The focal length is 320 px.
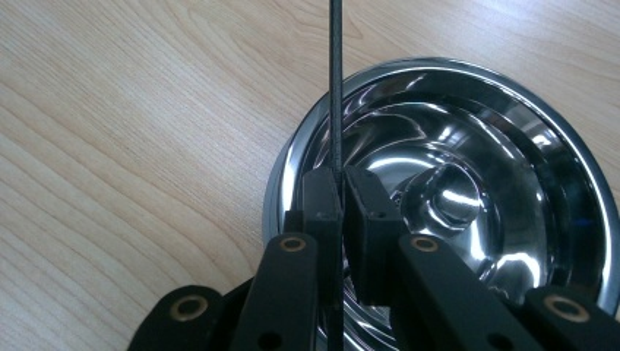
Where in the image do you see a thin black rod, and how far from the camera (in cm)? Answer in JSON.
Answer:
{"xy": [337, 81], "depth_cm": 10.8}

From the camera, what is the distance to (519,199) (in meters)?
0.152

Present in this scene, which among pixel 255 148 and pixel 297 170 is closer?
pixel 297 170

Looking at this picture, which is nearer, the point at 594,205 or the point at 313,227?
the point at 313,227

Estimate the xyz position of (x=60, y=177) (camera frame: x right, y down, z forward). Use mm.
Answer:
(-130, 1, 166)

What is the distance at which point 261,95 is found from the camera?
0.187 metres

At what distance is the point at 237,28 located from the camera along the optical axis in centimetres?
19.9

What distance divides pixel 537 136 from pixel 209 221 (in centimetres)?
16.1

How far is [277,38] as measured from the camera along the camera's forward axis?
0.199 m

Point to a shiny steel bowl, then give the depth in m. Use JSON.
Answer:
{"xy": [505, 154], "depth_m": 0.153}

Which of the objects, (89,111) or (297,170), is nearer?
(297,170)

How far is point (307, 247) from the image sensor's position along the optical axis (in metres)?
0.071

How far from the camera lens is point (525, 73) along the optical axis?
0.670 ft

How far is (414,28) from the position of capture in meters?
0.209

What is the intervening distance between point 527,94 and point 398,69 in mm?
59

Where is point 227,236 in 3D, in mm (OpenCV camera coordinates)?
(-42, 31, 163)

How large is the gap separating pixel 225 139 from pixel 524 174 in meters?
0.153

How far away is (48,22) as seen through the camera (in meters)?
0.192

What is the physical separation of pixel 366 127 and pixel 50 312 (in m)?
0.172
